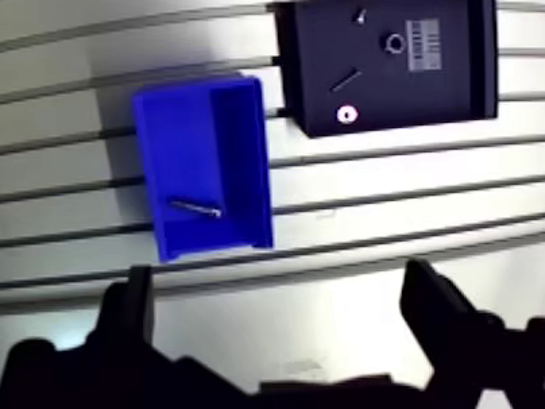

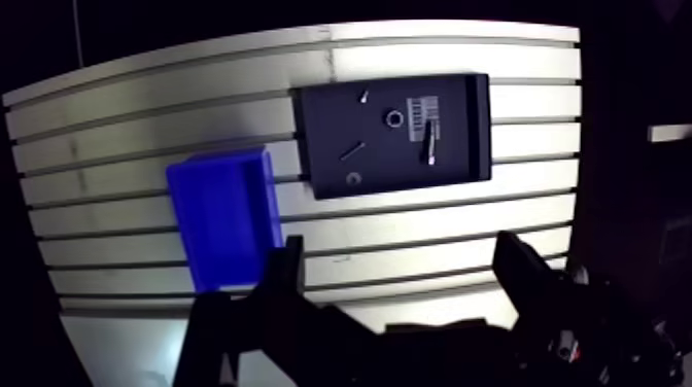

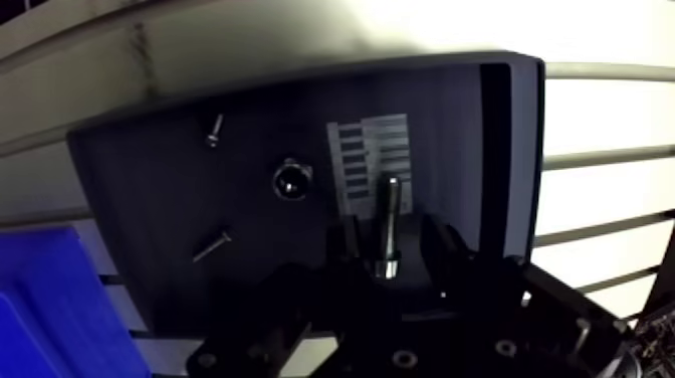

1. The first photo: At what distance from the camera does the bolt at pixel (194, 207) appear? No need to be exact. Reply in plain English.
Looking through the camera, the bolt at pixel (194, 207) is about 20 inches away.
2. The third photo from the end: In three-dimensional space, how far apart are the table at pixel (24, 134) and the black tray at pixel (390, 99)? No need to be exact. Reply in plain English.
The vector from the table at pixel (24, 134) to the black tray at pixel (390, 99) has a length of 14 inches.
